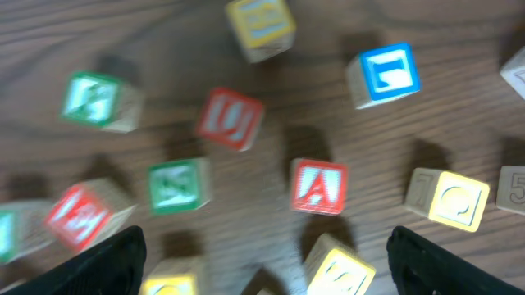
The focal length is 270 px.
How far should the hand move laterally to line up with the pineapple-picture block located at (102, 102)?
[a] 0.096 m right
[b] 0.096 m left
b
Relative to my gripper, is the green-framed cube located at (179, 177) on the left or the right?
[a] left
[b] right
a
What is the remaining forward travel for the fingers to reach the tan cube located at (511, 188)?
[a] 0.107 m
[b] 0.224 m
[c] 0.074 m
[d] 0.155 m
c
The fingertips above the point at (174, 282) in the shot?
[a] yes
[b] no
a
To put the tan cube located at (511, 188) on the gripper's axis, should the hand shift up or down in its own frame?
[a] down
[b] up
a
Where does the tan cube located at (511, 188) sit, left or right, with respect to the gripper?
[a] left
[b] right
b
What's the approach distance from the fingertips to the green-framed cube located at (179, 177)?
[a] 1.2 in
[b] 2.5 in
b
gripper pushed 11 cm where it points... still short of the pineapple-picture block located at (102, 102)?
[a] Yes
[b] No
b
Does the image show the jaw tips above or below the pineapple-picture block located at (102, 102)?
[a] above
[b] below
b
